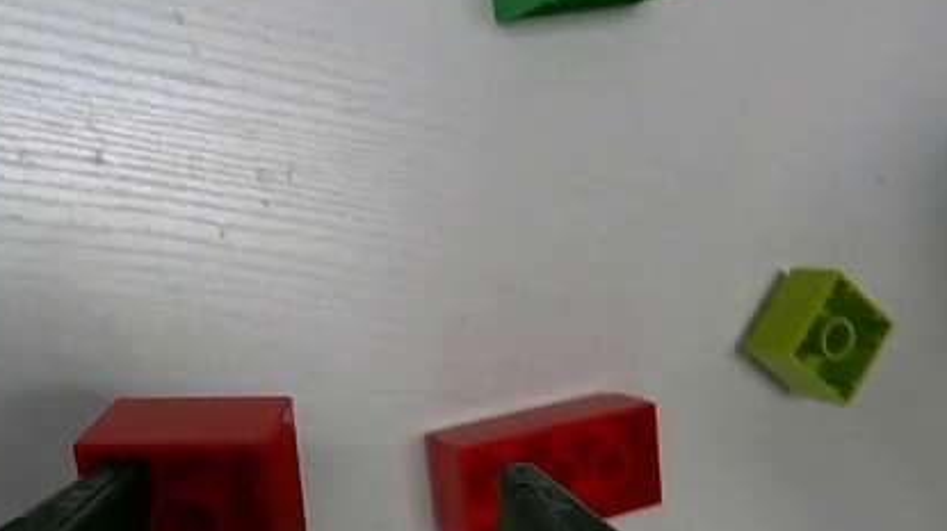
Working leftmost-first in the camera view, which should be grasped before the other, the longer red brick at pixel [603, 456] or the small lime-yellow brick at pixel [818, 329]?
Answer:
The longer red brick.
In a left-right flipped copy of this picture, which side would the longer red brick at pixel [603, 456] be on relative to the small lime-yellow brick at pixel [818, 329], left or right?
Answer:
Right.
